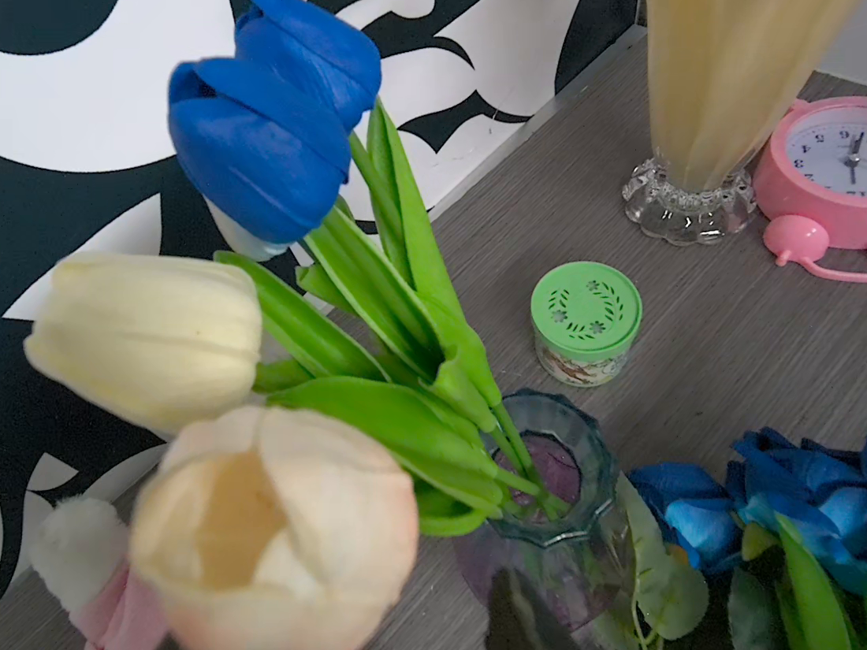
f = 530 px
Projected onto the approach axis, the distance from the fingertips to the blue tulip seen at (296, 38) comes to 87 mm.
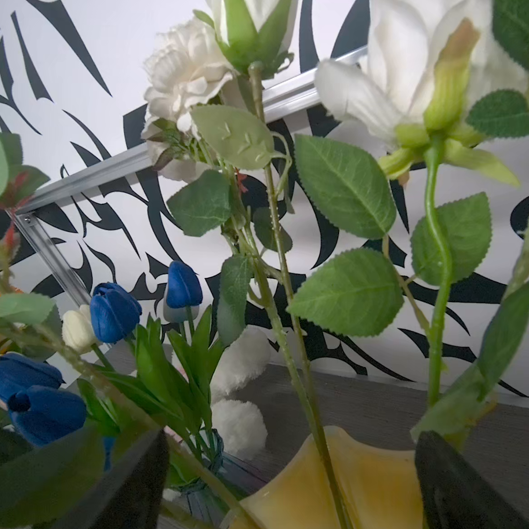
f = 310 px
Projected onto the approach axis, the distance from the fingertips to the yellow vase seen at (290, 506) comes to 39 mm.
